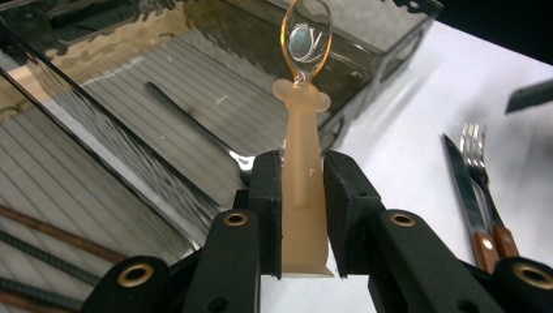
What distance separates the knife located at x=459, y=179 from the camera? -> 25.2 cm
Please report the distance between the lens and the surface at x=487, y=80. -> 35.3 cm
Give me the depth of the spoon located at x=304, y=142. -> 9.8 cm
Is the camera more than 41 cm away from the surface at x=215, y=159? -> Nope
